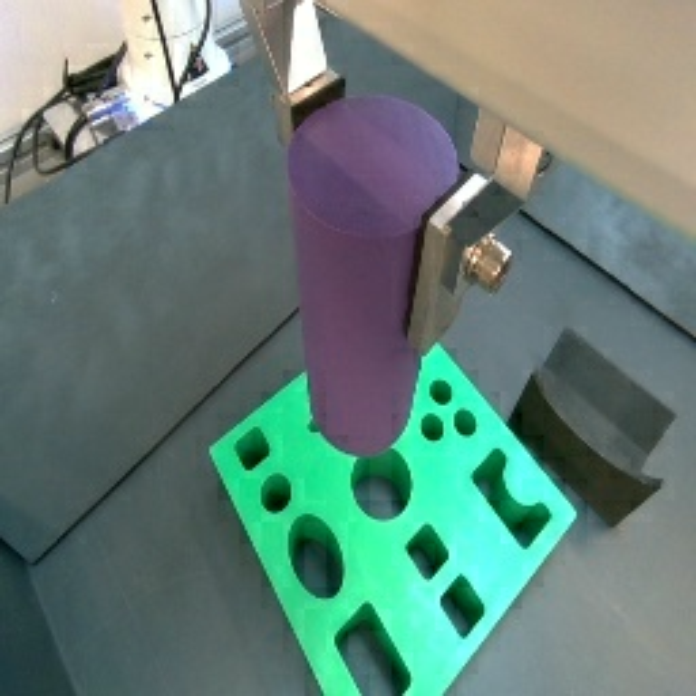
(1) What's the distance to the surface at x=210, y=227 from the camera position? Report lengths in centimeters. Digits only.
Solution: 44.7
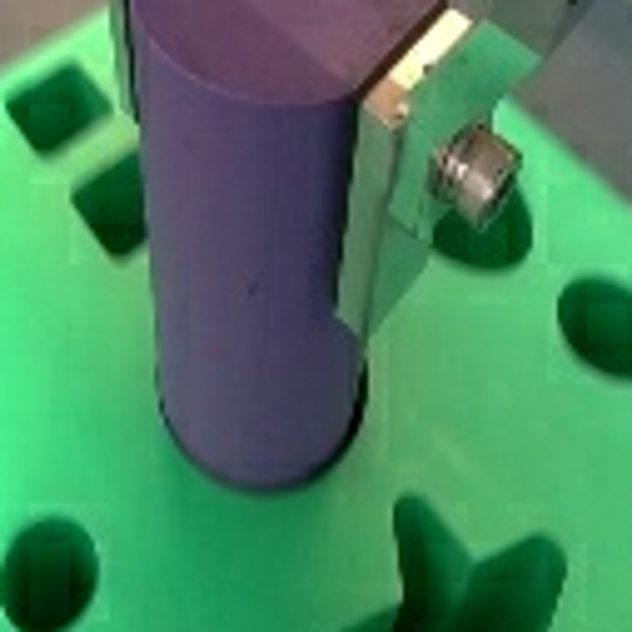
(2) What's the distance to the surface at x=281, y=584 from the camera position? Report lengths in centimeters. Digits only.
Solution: 16.9
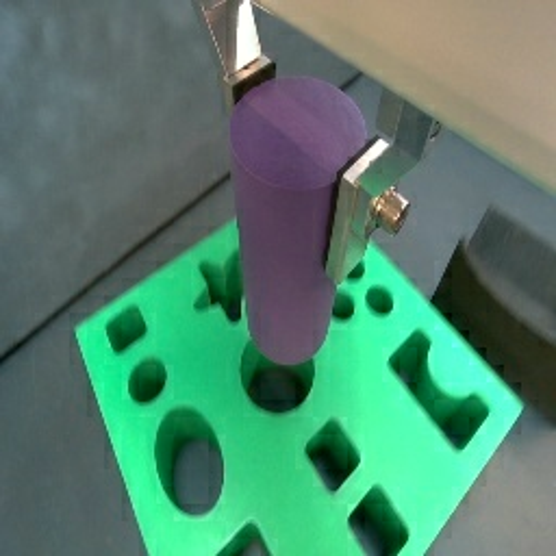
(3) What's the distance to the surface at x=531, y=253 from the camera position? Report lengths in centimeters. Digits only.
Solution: 32.0
